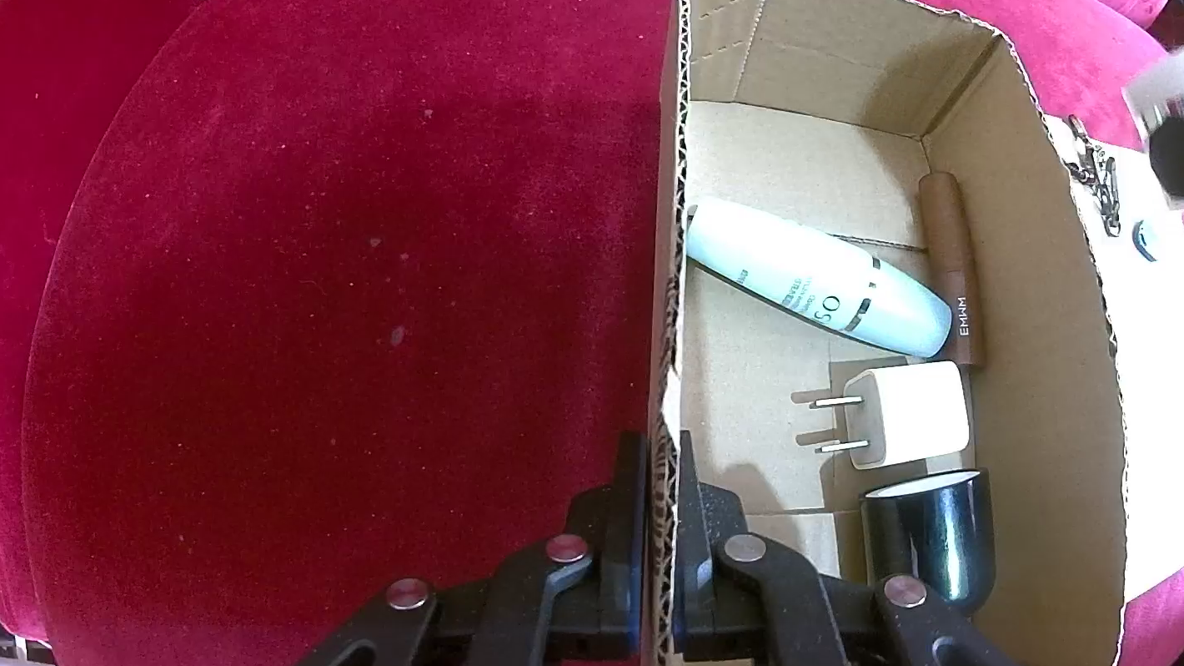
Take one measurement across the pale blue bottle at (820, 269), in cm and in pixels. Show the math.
Physical size: about 2.5 cm
Opposite edges: (801, 318), (834, 237)
Size in the image = sqrt((834 - 801)^2 + (318 - 237)^2) = 87 px
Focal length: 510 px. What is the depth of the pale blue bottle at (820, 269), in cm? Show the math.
Distance from the camera = focal length * physical size / size in the image = 510 * 2.5 / 87 = 14.7 cm
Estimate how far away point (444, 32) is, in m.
0.193
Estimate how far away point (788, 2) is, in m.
0.127
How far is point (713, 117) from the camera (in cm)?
17.0
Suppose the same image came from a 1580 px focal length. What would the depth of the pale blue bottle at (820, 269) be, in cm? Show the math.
Distance from the camera = focal length * physical size / size in the image = 1580 * 2.5 / 87 = 45.4 cm
